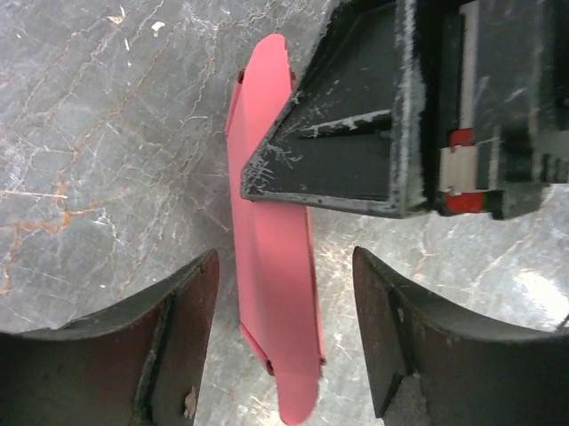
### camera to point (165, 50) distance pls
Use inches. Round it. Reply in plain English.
The scene depth at point (165, 50) is 9 in.

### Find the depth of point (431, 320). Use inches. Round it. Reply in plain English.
Relative to the camera, point (431, 320) sits at a depth of 3 in.

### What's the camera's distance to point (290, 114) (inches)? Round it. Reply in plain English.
The camera sees point (290, 114) at a depth of 5 in.

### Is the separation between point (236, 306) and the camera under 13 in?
yes

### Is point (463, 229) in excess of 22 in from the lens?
no

